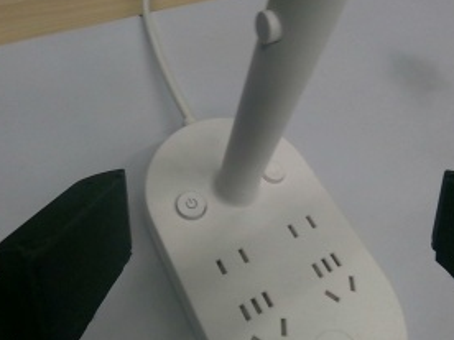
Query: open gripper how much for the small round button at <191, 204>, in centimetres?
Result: Roughly 1.6 centimetres.
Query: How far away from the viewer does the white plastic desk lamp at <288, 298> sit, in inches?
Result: The white plastic desk lamp at <288, 298> sits about 6.9 inches away.
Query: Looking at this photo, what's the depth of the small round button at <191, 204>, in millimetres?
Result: It's roughly 190 millimetres from the lens.
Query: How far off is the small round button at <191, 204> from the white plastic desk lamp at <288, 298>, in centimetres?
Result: Estimated: 6.9 centimetres.
